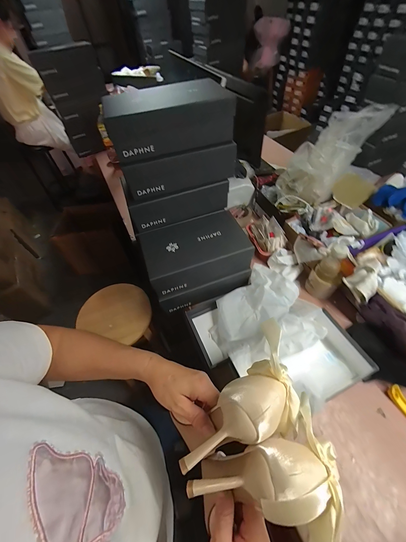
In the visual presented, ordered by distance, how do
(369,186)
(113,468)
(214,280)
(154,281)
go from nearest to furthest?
(113,468) → (154,281) → (214,280) → (369,186)

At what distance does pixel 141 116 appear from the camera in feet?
1.603

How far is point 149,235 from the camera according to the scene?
2.219 feet

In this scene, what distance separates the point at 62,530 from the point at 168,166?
60.8cm

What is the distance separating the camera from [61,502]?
0.638ft

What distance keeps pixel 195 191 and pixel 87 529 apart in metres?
0.646

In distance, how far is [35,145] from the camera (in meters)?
1.595

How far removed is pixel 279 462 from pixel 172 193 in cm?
59.3

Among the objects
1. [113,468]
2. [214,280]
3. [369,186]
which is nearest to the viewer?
[113,468]

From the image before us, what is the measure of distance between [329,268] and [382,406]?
14.30 inches

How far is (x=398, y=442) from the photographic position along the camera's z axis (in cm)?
49.9

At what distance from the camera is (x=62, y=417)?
0.253 metres

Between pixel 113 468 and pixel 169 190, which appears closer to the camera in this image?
pixel 113 468

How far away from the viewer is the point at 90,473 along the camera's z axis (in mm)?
228

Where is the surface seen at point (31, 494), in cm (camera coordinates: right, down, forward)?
(-14.0, 18.3, 18.2)

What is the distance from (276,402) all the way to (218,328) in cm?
41.7

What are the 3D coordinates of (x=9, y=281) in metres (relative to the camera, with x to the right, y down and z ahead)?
(-1.071, 0.058, 1.229)

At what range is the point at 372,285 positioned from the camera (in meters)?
0.571

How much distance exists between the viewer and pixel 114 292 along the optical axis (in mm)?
884

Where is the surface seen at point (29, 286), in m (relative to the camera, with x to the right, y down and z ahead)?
(-1.008, 0.091, 1.293)

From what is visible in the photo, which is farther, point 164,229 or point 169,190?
point 164,229

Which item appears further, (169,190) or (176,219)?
(176,219)

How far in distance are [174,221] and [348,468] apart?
73.7 centimetres
